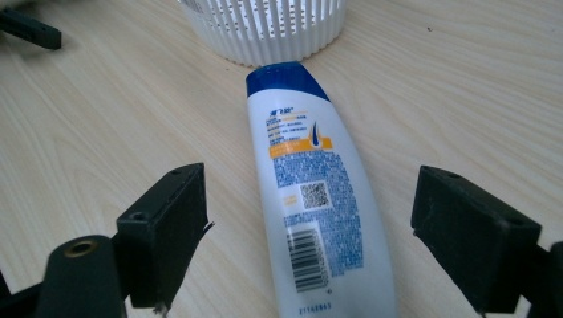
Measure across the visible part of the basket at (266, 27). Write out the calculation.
Actual size: about 11.5 cm
Edge pixels: (197, 33), (339, 33)
Apparent size = 339 - 197 = 142 px
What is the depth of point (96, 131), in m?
0.228
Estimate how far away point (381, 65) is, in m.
0.224
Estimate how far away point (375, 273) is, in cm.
12.9
